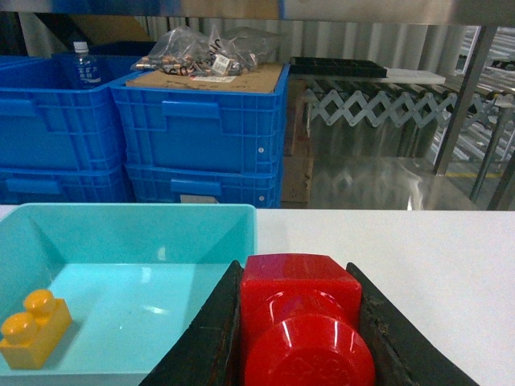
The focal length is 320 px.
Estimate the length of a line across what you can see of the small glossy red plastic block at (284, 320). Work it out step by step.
True size ~ 3.0 cm
Endpoints: (241, 320), (358, 320)
Apparent size = 358 - 241 = 117 px
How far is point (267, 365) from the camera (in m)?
0.07
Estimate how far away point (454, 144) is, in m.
1.31
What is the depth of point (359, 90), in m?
1.44
